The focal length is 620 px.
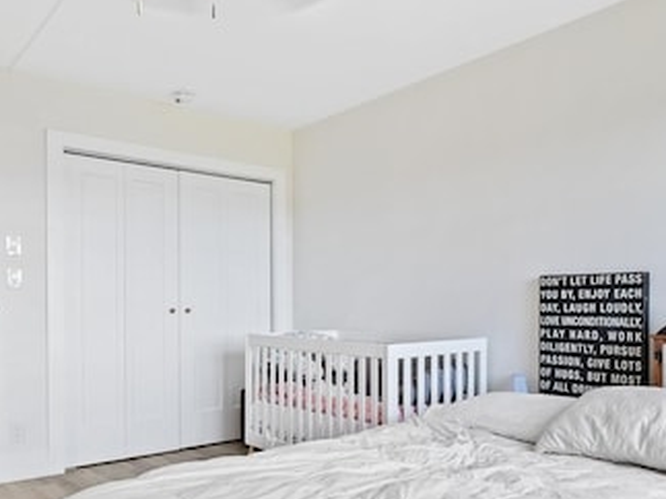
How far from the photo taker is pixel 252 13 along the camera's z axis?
2.94 metres

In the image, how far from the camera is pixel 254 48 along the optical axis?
3.36 metres

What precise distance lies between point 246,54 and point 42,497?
2.58 metres

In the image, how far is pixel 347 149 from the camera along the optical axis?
434 centimetres

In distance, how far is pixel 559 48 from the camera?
2.97m

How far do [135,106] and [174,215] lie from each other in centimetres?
73

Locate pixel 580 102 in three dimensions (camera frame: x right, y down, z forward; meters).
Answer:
(1.16, -0.68, 2.86)

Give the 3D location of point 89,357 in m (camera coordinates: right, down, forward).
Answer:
(-1.51, 0.69, 4.01)

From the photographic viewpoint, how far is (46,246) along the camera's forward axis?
3.86 meters

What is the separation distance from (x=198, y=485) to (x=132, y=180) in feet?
9.96

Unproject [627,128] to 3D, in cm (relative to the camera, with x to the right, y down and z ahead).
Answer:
(130, -52, 265)

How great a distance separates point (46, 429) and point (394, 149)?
8.81 feet

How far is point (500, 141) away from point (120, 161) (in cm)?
245

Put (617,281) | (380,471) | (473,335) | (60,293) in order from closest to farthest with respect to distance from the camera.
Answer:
(380,471) < (617,281) < (473,335) < (60,293)

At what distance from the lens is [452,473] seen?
1.71 metres

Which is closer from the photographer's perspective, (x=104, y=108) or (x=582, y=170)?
(x=582, y=170)

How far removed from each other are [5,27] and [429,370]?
8.69 feet

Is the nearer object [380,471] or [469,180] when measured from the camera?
[380,471]

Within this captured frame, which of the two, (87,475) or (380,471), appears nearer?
(380,471)

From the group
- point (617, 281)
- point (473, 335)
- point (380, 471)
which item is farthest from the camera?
point (473, 335)

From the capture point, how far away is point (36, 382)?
3.75 metres

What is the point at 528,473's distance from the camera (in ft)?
5.50

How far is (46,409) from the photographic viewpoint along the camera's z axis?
3.76 metres
